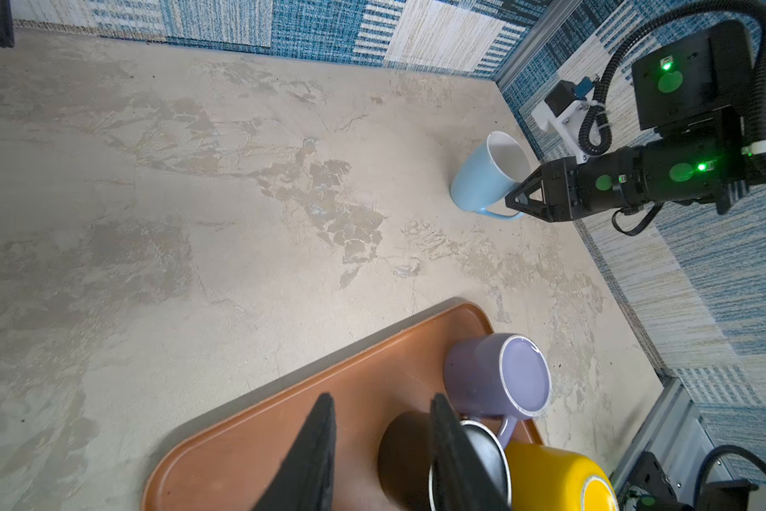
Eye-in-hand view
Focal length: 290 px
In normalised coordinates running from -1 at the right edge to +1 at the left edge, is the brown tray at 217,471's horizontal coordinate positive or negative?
positive

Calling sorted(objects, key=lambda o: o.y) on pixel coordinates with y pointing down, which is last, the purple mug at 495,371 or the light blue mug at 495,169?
the purple mug

